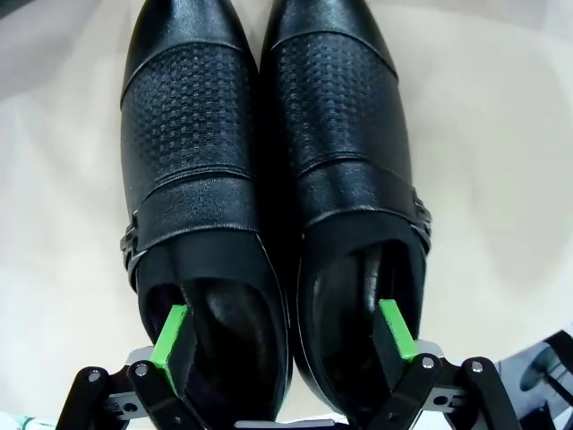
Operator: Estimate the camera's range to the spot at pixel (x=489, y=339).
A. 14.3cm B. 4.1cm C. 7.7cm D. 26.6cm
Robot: D
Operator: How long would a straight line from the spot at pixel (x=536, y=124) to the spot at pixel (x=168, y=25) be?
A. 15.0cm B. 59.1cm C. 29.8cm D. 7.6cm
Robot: C
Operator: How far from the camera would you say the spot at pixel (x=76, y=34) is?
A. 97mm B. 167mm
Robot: B
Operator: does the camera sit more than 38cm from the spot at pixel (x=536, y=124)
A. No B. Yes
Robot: A
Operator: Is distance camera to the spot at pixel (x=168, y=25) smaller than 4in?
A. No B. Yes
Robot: A
